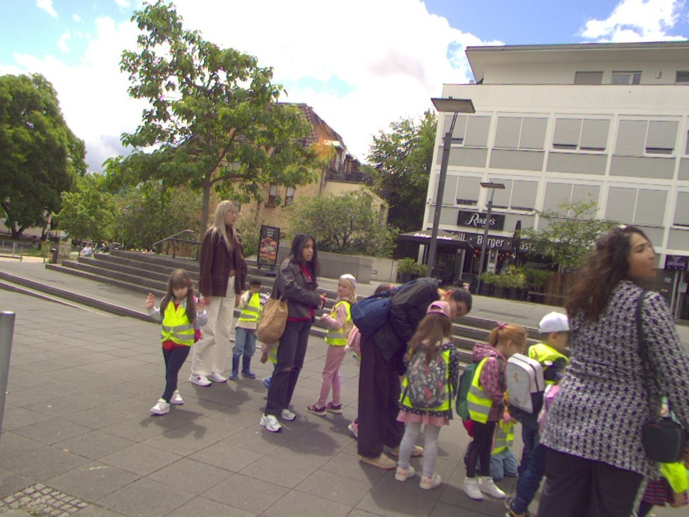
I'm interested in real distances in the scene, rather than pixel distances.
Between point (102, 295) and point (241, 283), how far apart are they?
665 centimetres

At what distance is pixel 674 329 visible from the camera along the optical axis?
2.16 meters

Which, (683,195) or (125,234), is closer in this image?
(683,195)

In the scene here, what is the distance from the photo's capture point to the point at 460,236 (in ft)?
104

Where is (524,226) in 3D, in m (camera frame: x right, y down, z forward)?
(9.67, -1.66, 30.30)

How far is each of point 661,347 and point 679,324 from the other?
0.35 feet

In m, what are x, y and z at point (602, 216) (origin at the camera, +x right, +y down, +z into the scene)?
(13.20, -2.04, 29.04)

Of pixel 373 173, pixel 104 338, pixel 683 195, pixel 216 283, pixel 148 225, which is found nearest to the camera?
pixel 216 283

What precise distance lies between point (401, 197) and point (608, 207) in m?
17.6

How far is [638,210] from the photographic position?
28510 millimetres

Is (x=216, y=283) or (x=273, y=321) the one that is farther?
(x=216, y=283)

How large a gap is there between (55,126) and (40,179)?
7.35 meters

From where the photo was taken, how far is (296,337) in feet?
14.9

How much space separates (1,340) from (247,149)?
8.87m

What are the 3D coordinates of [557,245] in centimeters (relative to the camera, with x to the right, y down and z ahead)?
(971, -56, 2576)

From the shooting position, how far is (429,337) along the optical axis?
3504 millimetres

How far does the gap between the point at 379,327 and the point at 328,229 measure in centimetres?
2354

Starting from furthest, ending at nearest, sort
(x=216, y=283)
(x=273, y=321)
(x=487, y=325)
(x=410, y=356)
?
(x=487, y=325) → (x=216, y=283) → (x=273, y=321) → (x=410, y=356)

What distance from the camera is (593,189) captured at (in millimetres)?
29295

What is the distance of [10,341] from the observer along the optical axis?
638cm

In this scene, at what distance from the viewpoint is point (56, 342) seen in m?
6.67

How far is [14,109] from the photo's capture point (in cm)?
5057
